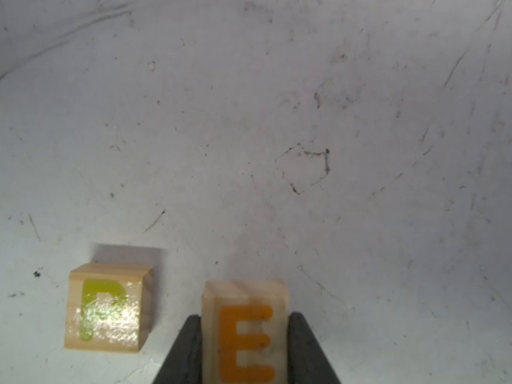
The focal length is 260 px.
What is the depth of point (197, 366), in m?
0.083
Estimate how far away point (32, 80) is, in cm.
12.1
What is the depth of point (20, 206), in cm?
11.9
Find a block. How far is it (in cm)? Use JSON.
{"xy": [243, 307], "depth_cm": 8.3}
